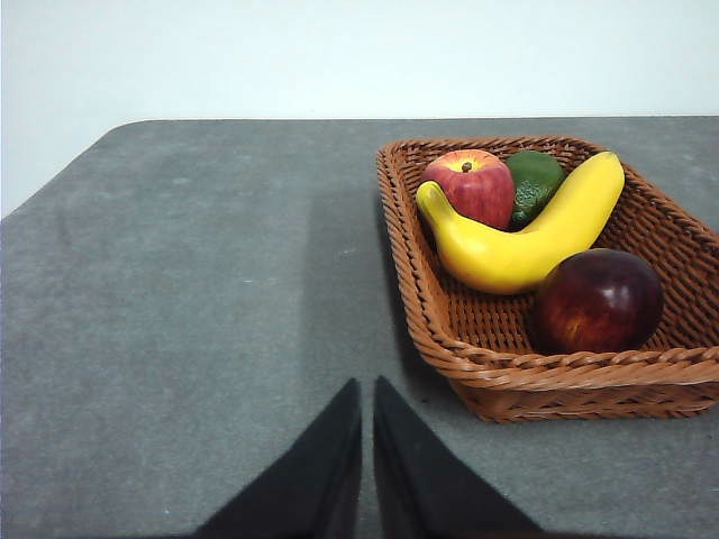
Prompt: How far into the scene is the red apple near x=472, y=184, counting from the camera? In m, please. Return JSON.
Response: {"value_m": 0.342}

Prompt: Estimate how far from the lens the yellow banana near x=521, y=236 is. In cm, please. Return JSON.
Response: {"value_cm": 32.1}

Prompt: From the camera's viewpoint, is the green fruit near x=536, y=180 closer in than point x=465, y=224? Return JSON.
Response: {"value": false}

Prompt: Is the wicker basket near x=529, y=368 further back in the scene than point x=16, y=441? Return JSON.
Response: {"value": false}

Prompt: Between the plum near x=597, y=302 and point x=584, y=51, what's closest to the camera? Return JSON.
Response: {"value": "plum near x=597, y=302"}

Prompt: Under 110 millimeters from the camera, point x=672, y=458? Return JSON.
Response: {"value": false}

